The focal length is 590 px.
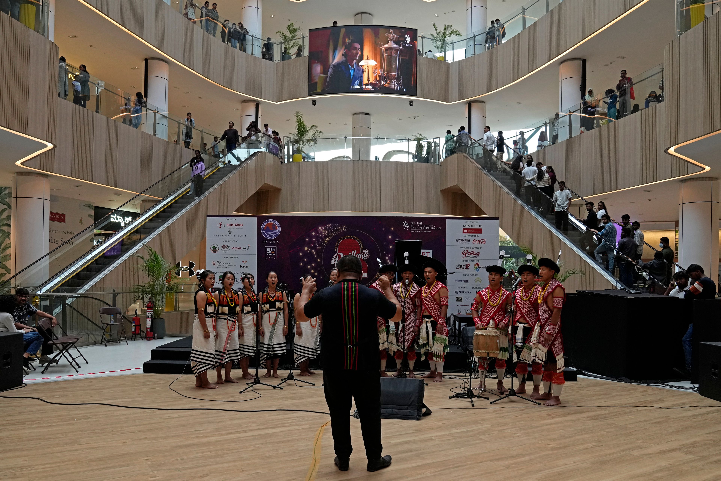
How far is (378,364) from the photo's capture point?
4.53 m

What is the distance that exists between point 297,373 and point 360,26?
17.8m

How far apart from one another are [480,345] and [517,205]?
9.63 meters

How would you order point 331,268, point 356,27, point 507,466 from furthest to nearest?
point 356,27
point 331,268
point 507,466

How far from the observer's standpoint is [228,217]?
37.4ft

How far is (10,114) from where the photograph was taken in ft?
33.6

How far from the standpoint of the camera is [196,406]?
679 centimetres

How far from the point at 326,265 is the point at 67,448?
689 cm

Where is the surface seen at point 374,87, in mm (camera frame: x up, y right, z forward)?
(6179, 549, 23641)

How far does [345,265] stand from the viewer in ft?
15.0

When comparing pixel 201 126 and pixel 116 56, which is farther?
pixel 201 126

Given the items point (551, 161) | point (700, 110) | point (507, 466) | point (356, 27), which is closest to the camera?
point (507, 466)

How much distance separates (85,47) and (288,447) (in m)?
18.2

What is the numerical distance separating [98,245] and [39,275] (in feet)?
5.61

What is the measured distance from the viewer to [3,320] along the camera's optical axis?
808cm

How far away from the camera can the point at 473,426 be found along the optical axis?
595 centimetres

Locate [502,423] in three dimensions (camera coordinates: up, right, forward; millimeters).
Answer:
(-1897, 1476, 6086)

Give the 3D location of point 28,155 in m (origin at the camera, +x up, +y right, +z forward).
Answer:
(1.81, -7.09, 12.51)

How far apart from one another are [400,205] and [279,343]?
44.3 feet

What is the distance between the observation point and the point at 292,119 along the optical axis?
27688mm

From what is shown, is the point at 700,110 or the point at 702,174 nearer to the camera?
the point at 700,110

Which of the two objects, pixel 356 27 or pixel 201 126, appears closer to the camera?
pixel 356 27

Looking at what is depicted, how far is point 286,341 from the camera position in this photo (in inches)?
351
